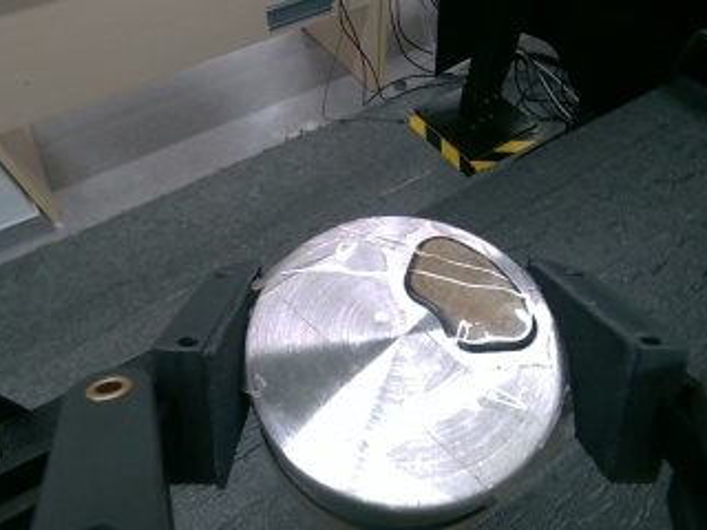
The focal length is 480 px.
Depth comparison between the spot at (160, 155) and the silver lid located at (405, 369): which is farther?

The spot at (160, 155)

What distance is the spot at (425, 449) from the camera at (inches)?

2.9 inches

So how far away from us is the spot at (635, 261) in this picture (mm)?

563 millimetres

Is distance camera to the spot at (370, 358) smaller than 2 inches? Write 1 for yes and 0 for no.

0

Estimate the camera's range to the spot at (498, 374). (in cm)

8.0 centimetres

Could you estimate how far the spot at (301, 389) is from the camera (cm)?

8.0 centimetres

